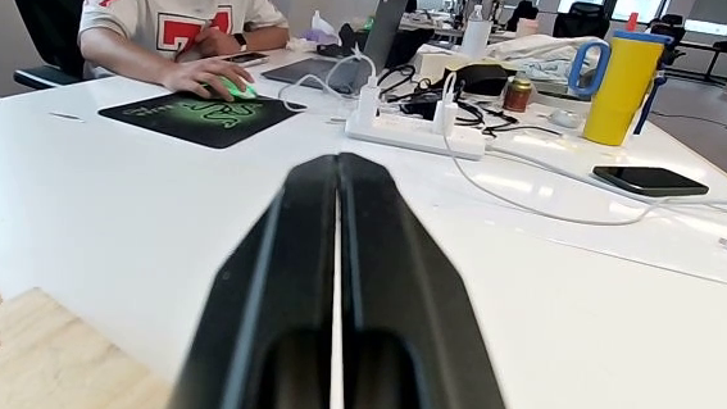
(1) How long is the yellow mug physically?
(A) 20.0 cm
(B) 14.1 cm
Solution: A
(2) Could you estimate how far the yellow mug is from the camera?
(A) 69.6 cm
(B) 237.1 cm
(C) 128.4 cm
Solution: A
